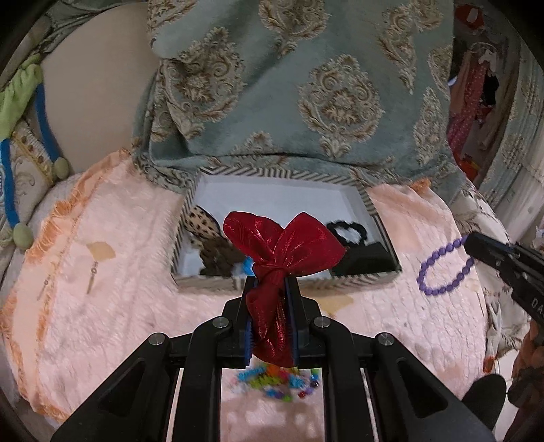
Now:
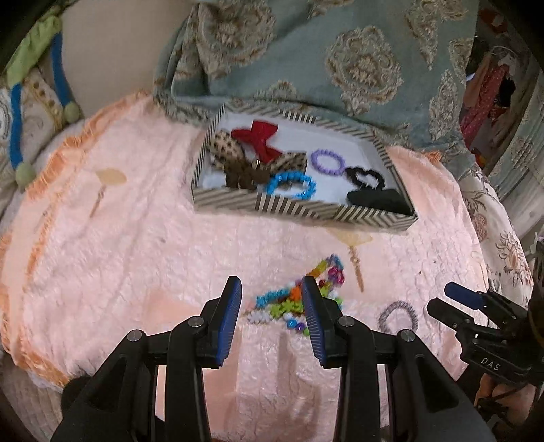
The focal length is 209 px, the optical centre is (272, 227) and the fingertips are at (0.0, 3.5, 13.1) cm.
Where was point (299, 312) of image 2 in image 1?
[276, 384]
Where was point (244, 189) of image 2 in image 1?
[219, 276]
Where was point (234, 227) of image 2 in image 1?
[215, 309]
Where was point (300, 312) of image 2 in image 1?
[277, 384]
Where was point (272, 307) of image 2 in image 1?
[252, 381]
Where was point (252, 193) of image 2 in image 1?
[227, 279]
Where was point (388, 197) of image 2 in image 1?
[370, 255]
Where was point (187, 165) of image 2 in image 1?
[168, 242]
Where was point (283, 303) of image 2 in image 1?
[261, 378]
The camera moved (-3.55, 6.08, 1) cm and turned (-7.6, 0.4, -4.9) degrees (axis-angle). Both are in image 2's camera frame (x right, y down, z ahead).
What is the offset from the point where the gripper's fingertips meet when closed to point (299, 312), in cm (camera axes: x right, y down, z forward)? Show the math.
Match in image 1: (276, 384)
Lens distortion: too large to triangulate
Depth ≈ 18.9 cm
Right of the camera ≈ 2.6 cm
Down from the camera ≈ 8.1 cm
Offset = (right, down, depth) - fingertips = (2.6, 8.1, 18.9) - (0.0, 3.5, 13.1) = (2.6, 4.6, 5.8) cm
Between the fingers? no
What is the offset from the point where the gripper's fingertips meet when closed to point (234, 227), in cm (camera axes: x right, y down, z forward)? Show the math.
Match in image 1: (215, 309)
Lens distortion: too large to triangulate
Depth ≈ 23.6 cm
Right of the camera = (x - centre x) · depth / focal length = (234 - 272) · 23.6 / 209 = -4.3 cm
Down from the camera = (y - centre y) · depth / focal length = (227 - 227) · 23.6 / 209 = 0.0 cm
Offset = (right, down, depth) - fingertips = (-4.3, 0.0, 23.6) - (0.0, 3.5, 13.1) = (-4.3, -3.5, 10.5) cm
Between the fingers? no
